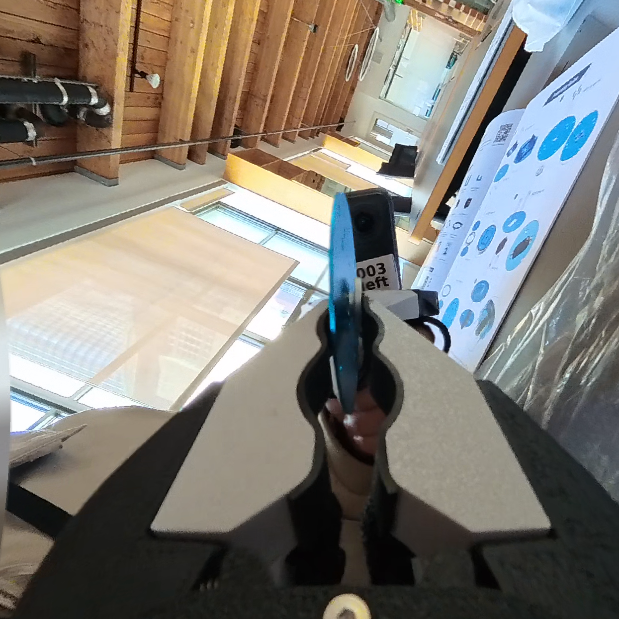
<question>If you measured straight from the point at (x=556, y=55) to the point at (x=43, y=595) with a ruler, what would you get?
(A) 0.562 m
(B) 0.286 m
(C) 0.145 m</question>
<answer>A</answer>
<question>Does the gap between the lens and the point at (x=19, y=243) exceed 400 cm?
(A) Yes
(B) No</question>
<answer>B</answer>
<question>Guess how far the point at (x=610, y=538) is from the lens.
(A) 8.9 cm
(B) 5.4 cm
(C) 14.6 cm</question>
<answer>B</answer>
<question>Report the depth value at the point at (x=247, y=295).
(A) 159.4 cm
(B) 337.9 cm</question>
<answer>B</answer>
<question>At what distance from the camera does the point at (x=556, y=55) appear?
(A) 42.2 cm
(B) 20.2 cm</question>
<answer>A</answer>
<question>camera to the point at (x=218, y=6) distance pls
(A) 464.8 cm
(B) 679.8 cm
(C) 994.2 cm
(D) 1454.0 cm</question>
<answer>A</answer>
